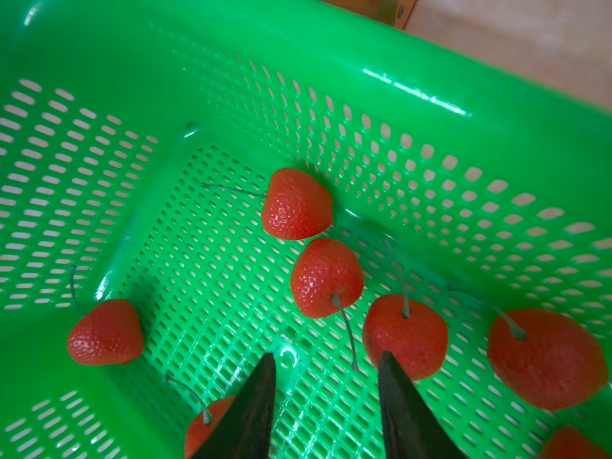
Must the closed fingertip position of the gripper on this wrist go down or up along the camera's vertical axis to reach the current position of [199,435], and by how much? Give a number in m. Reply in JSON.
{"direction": "down", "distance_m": 0.053}

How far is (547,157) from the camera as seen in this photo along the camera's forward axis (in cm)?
6.1

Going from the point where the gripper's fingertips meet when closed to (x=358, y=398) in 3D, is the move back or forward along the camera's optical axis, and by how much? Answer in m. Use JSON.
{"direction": "forward", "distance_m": 0.052}

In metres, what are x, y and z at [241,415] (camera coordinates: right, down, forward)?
(-0.017, 0.046, 0.070)

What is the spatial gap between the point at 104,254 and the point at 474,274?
254 mm

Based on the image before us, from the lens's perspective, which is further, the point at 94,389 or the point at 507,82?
the point at 94,389

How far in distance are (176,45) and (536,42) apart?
0.203m

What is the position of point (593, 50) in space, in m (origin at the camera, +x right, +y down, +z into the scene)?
(0.166, -0.096, 0.136)

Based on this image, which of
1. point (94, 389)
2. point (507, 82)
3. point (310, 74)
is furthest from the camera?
point (94, 389)

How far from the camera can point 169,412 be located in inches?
7.04

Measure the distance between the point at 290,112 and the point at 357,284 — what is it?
0.083 m

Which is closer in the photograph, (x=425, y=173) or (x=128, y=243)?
(x=425, y=173)

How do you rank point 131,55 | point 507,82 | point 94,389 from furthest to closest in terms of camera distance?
point 94,389
point 131,55
point 507,82

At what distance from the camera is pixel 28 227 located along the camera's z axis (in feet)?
0.550

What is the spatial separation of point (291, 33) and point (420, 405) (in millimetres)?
109

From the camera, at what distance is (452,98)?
6.6 centimetres

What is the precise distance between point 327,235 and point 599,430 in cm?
15.8

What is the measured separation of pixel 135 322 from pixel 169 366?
0.125ft

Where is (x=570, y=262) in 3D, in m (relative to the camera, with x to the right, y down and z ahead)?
(0.092, 0.011, 0.083)

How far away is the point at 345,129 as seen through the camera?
0.329 feet

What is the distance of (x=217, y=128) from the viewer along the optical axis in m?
0.187

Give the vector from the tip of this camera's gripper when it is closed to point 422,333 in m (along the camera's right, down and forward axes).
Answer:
(0.047, -0.005, 0.019)

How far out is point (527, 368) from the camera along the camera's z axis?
4.06 inches

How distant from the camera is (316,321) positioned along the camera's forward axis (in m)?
0.162

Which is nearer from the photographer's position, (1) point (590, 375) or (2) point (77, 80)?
(1) point (590, 375)

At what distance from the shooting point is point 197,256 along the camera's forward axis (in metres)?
0.191

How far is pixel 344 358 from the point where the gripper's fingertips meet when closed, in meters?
0.065
